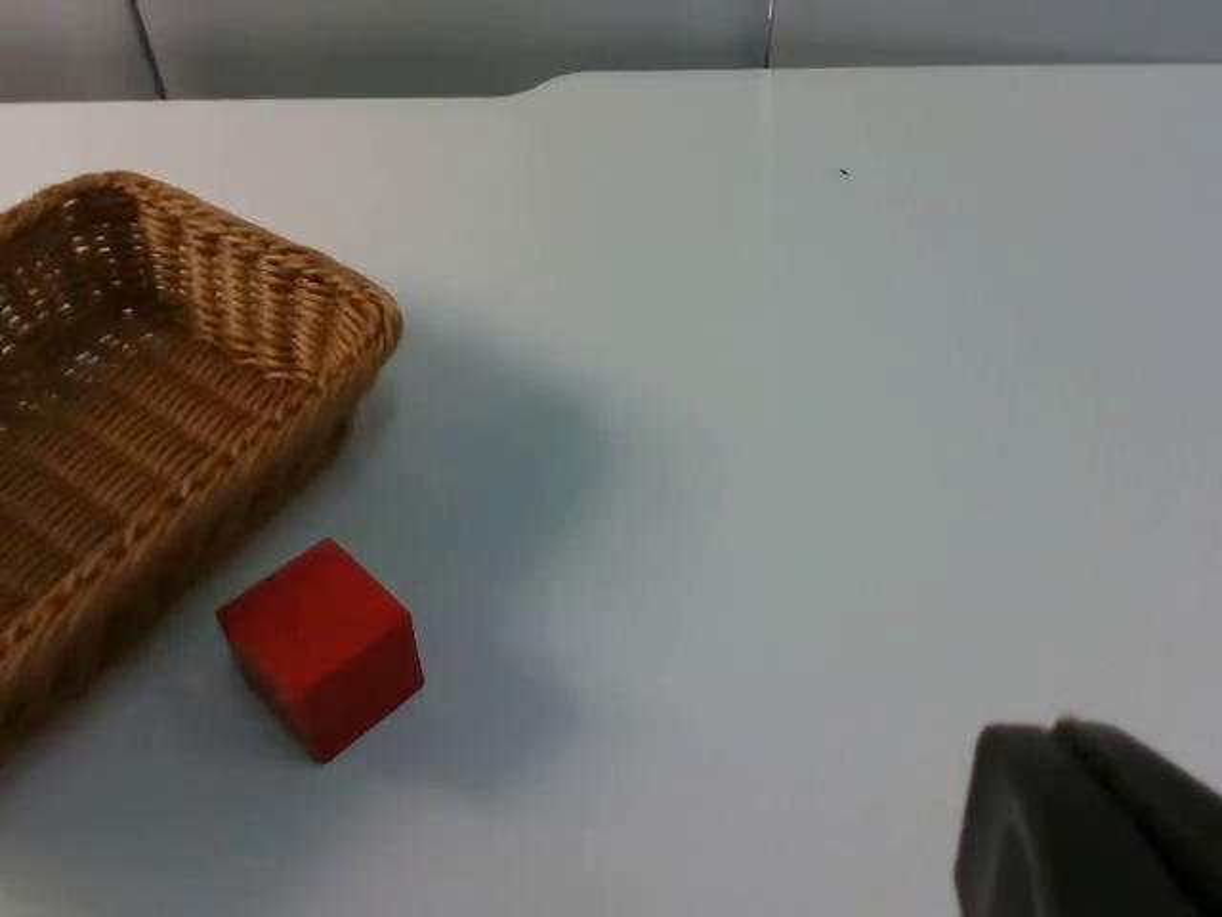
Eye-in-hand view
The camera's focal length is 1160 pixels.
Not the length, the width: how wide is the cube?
I'd put it at 6.5 cm.
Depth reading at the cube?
About 41.2 cm from the camera.
